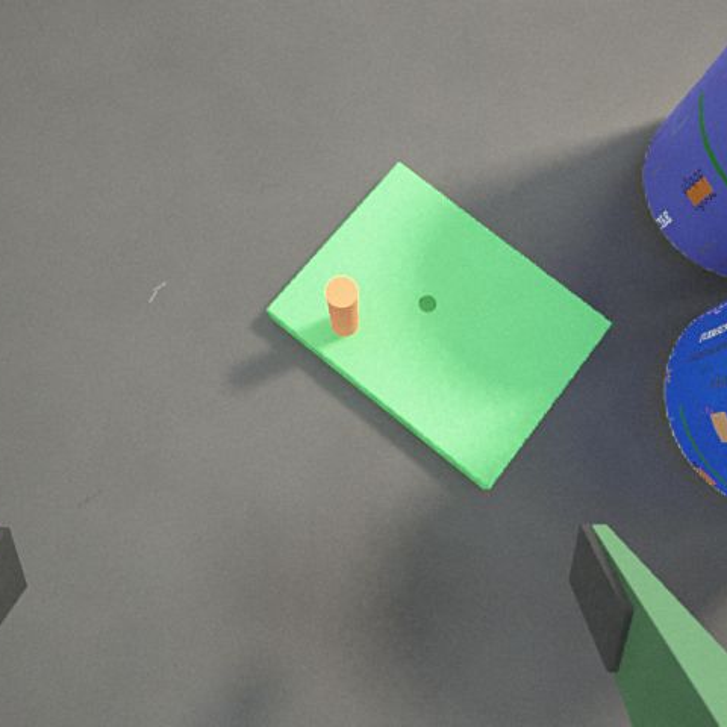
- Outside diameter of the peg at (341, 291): 8 mm
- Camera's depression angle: 78°
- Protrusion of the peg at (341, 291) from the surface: 29 mm
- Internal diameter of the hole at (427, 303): 5 mm
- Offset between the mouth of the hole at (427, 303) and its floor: 4 mm
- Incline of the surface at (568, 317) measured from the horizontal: 0°
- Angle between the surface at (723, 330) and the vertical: 0°
